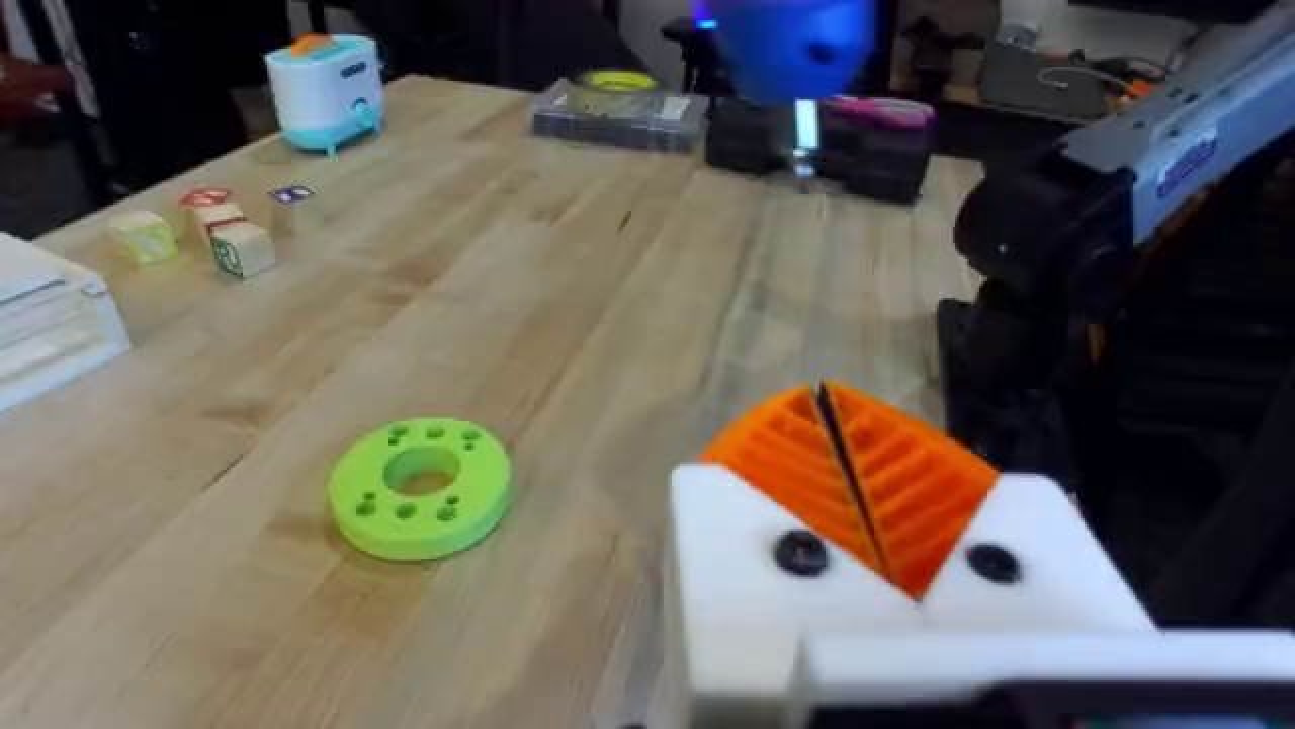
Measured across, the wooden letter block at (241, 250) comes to 44 millimetres.
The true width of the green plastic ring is 86 millimetres.
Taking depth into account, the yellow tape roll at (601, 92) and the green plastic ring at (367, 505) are 620 millimetres apart.
